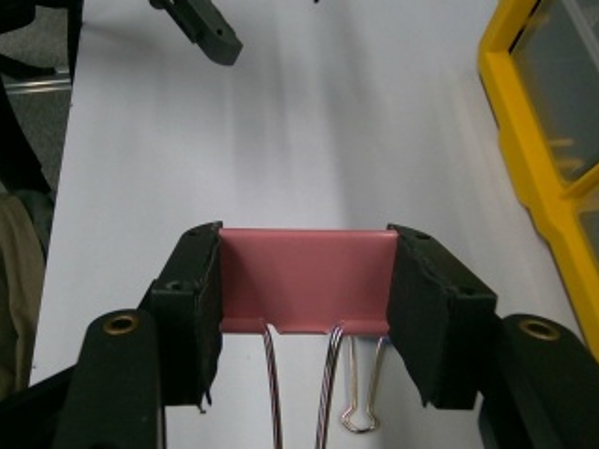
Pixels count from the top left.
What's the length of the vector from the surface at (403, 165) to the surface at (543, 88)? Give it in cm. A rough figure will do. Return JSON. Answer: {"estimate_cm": 10}
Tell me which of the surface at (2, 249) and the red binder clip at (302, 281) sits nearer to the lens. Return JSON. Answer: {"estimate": "red binder clip at (302, 281)"}
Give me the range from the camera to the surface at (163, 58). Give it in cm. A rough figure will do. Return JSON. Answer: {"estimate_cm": 33}
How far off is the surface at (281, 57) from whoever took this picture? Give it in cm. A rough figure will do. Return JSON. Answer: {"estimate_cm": 34}
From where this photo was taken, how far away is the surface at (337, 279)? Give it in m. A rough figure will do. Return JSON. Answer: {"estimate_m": 0.09}
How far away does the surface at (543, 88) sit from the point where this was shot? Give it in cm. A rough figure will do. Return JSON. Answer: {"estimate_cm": 27}
